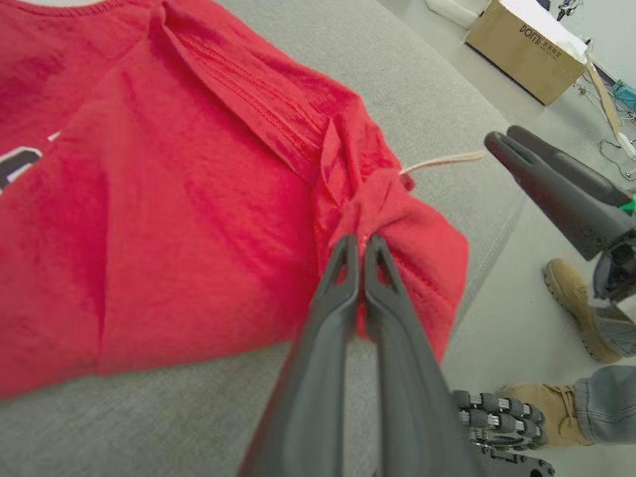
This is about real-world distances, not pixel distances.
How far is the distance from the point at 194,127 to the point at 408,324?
0.521 ft

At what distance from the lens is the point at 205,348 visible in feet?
0.466

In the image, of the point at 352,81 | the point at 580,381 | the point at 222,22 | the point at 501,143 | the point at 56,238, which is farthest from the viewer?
the point at 580,381

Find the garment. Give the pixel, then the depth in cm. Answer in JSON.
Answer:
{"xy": [159, 198], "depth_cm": 15.2}

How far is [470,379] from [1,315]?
68.3 cm

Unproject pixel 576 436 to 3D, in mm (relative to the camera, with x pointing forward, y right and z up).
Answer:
(522, 457, -355)

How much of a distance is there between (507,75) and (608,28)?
1937mm

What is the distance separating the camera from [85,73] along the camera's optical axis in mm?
162

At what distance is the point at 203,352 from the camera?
0.142 meters

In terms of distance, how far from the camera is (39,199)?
128mm

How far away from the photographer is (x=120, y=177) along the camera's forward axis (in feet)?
0.480

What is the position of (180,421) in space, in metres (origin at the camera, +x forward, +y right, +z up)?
(0.132, -0.053, -0.072)

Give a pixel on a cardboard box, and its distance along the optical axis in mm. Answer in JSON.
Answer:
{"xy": [524, 39], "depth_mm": 1462}

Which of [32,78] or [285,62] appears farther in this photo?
[285,62]

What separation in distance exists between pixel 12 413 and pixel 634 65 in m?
4.022

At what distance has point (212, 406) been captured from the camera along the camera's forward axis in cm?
13.9

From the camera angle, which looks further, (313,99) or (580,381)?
(580,381)

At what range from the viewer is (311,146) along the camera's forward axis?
0.203 metres

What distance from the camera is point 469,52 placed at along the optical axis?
1611 mm
